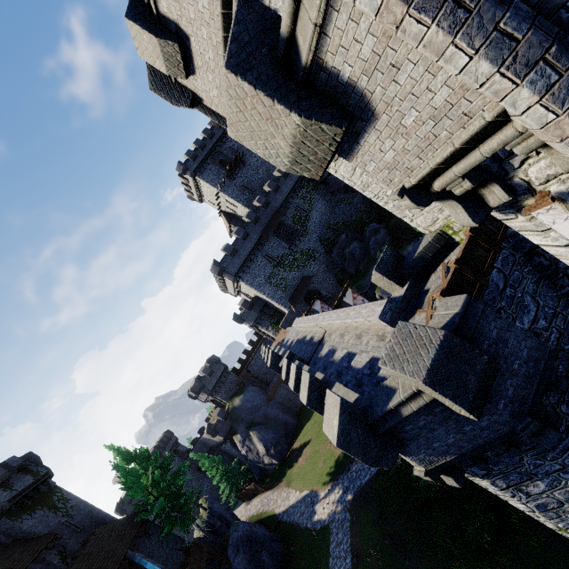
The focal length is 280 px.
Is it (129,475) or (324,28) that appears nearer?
(324,28)

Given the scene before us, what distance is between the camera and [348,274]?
42.6 m

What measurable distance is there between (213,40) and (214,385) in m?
48.6

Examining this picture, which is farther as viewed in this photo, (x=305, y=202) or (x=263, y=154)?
(x=305, y=202)

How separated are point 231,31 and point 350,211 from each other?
43.3 metres

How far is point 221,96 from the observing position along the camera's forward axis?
10.4m

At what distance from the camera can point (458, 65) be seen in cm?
273

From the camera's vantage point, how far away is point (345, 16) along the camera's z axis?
295 cm

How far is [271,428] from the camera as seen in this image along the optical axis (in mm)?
43969

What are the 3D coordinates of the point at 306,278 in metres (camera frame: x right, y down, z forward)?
(3.24, -0.86, 42.31)

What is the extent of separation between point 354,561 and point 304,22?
1066 inches

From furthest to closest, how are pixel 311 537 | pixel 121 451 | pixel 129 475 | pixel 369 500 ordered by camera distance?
pixel 121 451
pixel 129 475
pixel 311 537
pixel 369 500

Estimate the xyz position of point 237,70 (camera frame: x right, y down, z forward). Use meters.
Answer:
(-0.61, -2.81, 3.73)

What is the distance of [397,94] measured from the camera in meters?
3.37

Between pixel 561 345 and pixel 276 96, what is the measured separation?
10.8 meters

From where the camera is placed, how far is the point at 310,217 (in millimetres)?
44375

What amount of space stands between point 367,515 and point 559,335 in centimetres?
2008

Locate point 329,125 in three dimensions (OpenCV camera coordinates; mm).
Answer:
(607, -2145, 3846)

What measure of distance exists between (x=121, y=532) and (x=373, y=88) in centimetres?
3788

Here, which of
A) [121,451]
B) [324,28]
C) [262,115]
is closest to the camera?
[324,28]

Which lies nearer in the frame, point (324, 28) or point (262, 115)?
point (324, 28)

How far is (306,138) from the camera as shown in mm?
4148

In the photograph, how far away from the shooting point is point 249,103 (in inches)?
159
